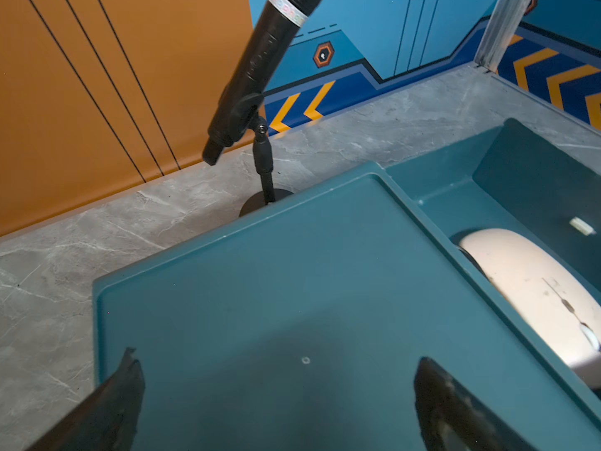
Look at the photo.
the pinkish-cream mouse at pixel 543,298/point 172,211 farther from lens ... point 172,211
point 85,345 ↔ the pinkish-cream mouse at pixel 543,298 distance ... 48.2cm
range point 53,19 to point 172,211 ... 28.4cm
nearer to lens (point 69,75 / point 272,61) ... point 272,61
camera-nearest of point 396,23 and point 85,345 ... point 85,345
